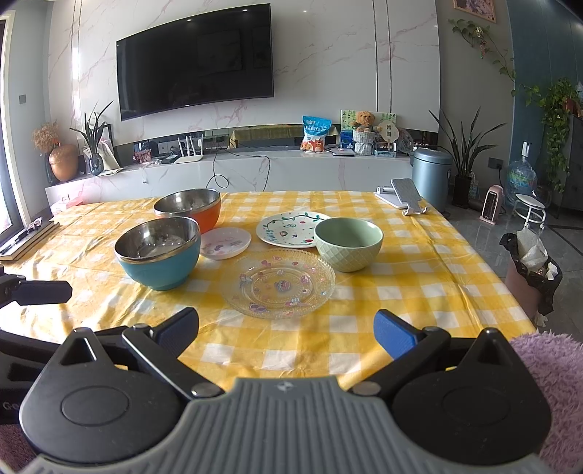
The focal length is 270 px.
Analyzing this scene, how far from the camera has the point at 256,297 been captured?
1.051 feet

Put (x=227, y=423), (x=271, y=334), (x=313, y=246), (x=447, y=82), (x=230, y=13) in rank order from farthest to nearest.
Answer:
(x=447, y=82), (x=230, y=13), (x=313, y=246), (x=271, y=334), (x=227, y=423)

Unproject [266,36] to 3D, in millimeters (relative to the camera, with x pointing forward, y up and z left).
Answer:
(1294, 1262, 121)

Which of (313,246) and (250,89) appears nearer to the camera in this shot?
(313,246)

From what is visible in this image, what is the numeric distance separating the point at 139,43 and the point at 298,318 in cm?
206.6

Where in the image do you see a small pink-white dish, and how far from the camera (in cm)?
(226, 242), 43.9 cm

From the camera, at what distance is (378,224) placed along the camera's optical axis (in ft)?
1.59

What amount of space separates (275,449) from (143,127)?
2.17m

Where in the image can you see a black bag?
(532,269)

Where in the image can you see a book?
(26, 240)

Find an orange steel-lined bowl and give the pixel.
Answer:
(190,208)

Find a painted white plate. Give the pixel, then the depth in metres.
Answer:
(291, 229), 0.467 metres

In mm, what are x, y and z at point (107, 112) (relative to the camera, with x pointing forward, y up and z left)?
(1620, 1052, 1407)

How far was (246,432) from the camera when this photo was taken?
1.65 inches

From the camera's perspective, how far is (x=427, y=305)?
0.943 ft

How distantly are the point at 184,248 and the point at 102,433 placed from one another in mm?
284

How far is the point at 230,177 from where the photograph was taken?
1.60m

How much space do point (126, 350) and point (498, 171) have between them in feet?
7.88

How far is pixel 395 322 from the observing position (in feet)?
0.35

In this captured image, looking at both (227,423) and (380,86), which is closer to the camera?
(227,423)

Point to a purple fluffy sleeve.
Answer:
(547, 364)

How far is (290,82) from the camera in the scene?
151.0 cm

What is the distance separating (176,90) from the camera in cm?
148.8
